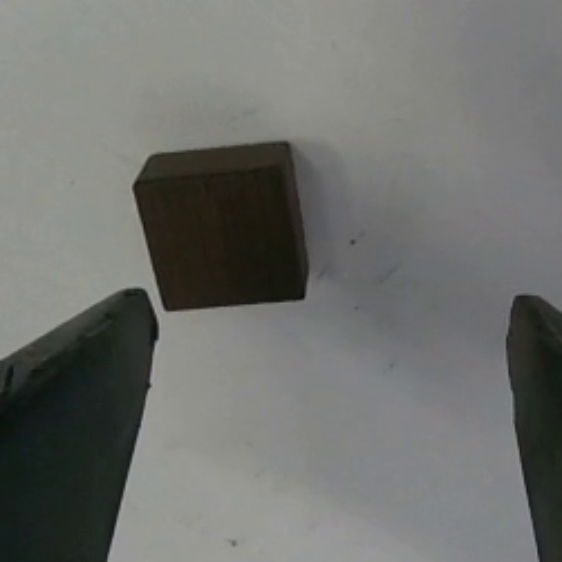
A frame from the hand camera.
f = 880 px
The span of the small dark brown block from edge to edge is 3.0 cm.
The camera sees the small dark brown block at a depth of 17.0 cm.
